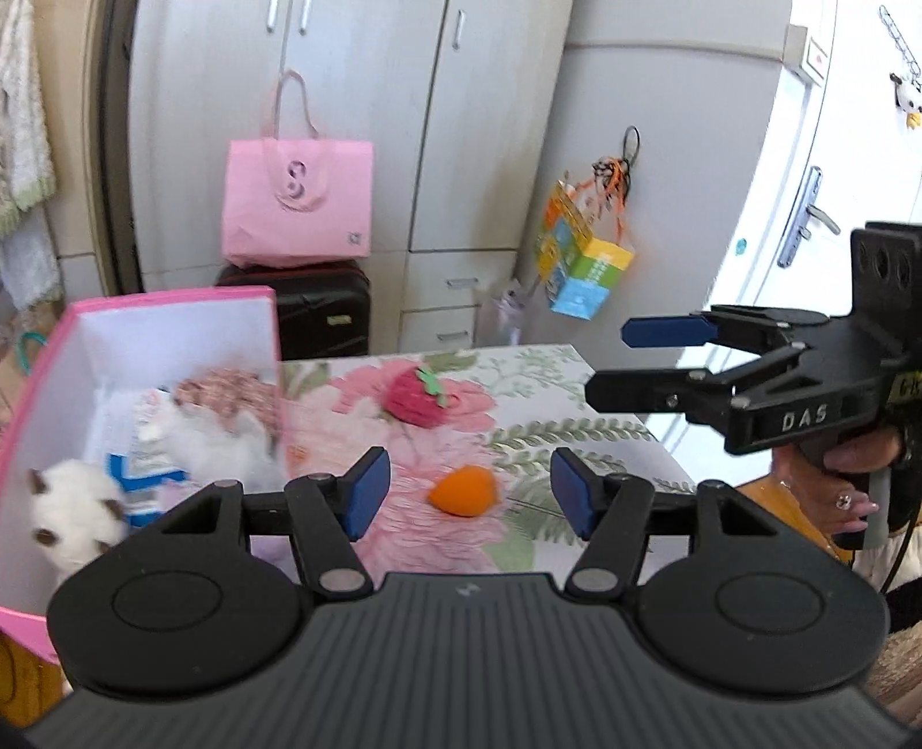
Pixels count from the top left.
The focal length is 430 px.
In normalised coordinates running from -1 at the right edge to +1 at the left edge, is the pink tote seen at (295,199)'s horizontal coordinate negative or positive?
Positive
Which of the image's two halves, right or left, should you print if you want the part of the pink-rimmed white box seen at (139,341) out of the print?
Right
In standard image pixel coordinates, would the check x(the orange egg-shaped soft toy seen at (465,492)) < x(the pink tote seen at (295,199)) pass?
No
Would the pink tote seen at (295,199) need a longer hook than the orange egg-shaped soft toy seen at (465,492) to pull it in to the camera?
Yes
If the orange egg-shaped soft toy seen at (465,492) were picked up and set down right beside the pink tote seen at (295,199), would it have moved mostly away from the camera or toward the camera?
Away from the camera
